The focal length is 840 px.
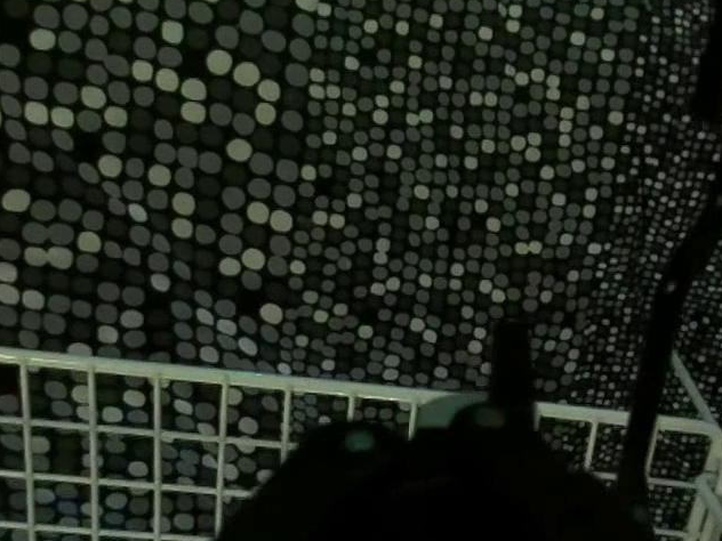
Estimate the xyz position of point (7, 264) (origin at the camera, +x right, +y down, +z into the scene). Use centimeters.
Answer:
(-20.0, -0.3, 52.1)

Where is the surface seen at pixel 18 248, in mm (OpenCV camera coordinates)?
(-192, -12, 518)

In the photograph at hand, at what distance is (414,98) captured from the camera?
1.611ft

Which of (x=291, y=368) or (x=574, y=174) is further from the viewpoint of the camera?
(x=291, y=368)

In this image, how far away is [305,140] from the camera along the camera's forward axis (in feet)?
1.609

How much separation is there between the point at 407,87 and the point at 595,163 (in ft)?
0.391

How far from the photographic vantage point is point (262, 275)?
508mm

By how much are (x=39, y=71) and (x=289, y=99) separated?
134mm

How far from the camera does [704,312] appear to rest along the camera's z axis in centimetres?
51.5

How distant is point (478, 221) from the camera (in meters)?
0.500

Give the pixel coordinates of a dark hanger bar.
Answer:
(674, 274)

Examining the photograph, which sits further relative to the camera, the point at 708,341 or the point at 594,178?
the point at 708,341

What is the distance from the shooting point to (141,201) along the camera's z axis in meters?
0.505

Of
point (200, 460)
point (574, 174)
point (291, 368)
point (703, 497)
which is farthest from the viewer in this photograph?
point (200, 460)

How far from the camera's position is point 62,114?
0.497 m

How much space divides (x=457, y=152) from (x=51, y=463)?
0.322 m

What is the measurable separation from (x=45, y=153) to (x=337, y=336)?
0.635 ft

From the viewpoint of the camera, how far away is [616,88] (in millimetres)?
472
